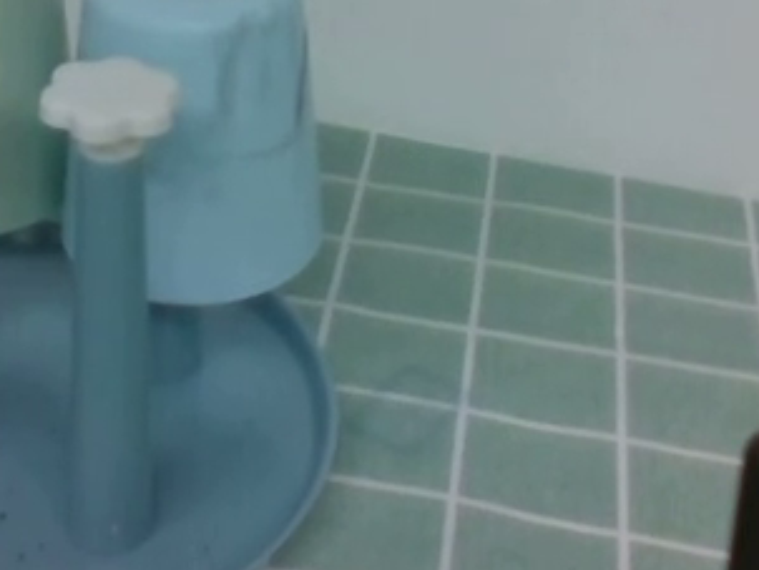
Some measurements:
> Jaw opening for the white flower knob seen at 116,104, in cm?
2.5 cm.
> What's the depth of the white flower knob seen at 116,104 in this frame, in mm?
299 mm.
